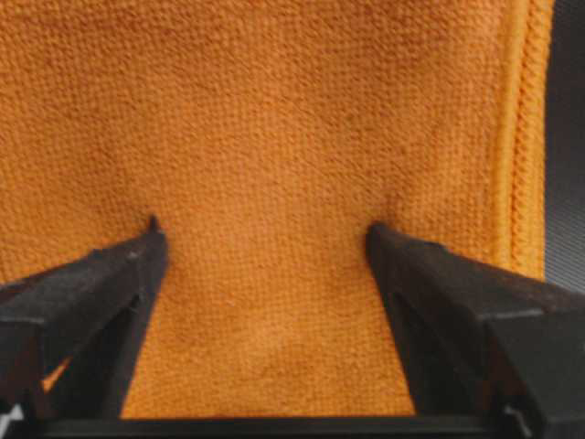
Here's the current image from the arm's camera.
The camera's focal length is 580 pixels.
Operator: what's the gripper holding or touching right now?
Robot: Its two fingers look to be pressing against the orange cloth, but they're apart and not clearly gripping it.
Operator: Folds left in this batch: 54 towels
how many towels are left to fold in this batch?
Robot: 54 towels
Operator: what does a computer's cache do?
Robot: It keeps frequently used data close at hand so it can be accessed faster.
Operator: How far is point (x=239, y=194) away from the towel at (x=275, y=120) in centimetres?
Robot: 2.2
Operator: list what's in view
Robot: Orange towel, two black gripper fingers, dark surface
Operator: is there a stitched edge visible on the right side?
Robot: Yes, there is.
